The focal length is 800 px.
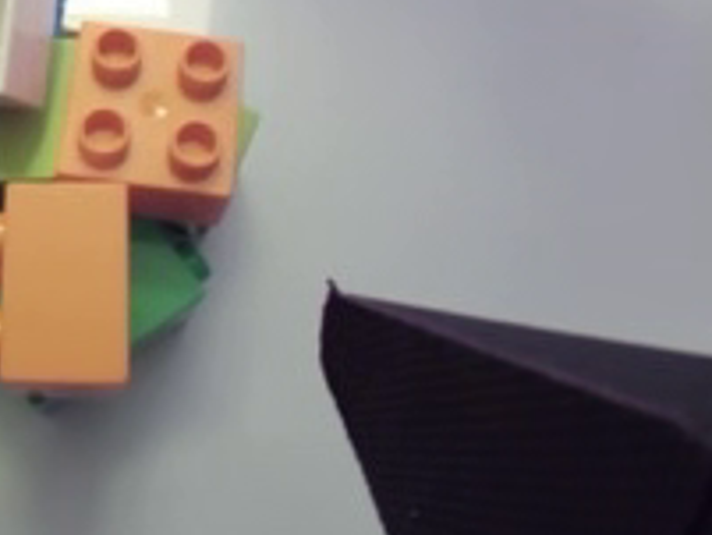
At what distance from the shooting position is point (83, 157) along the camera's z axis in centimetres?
13.1

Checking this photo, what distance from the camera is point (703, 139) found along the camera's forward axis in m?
0.242

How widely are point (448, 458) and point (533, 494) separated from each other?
0.051 feet

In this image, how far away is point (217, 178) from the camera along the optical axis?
0.454ft

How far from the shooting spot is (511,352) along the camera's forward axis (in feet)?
0.248

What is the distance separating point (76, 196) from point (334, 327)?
0.147 ft

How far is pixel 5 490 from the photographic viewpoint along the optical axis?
0.161 metres

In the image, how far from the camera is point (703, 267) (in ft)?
0.755

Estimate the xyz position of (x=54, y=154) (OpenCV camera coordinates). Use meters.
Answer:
(-0.055, -0.021, 0.140)

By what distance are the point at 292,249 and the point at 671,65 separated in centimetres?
14.3

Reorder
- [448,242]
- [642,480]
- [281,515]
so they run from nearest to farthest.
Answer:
[642,480]
[281,515]
[448,242]

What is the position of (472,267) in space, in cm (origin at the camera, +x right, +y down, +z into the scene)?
(3.0, 0.1, 20.6)

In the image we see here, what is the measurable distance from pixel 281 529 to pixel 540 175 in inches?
4.46

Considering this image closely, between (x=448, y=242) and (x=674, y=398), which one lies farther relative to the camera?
(x=448, y=242)

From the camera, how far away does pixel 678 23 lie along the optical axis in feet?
0.823

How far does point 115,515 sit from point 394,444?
97 millimetres

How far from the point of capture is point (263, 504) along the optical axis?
178mm

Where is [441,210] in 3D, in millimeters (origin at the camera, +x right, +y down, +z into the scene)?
(22, -14, 207)

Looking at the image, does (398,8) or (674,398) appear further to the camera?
(398,8)

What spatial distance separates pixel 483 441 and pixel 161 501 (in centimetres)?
11.3

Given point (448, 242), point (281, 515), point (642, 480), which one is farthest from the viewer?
point (448, 242)

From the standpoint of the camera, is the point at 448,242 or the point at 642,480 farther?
the point at 448,242

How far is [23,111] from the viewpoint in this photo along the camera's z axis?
139 millimetres
